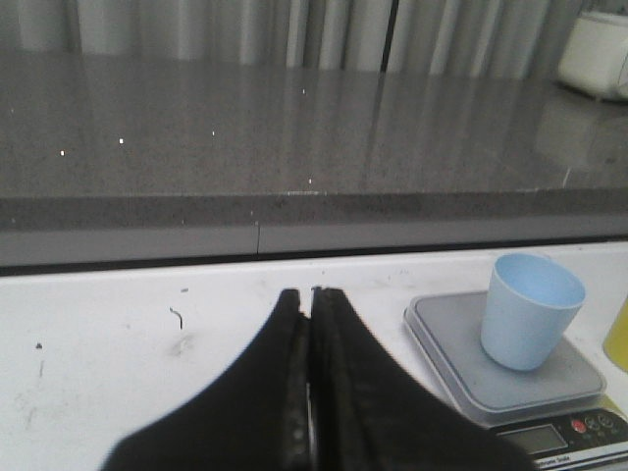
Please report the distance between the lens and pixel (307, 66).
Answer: 118.4 centimeters
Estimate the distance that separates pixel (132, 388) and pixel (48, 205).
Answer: 21.8 centimeters
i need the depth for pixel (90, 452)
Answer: 36.3 centimeters
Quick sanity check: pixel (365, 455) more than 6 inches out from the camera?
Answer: no
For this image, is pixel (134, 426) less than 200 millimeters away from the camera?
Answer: no
